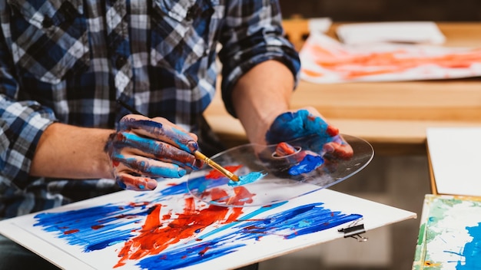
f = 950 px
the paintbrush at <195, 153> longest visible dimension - 0.2 metres
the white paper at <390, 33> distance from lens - 2.5 metres
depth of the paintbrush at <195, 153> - 1.4 metres
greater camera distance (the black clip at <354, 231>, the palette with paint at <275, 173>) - the palette with paint
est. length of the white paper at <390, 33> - 0.3 metres
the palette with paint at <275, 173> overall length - 0.3 metres
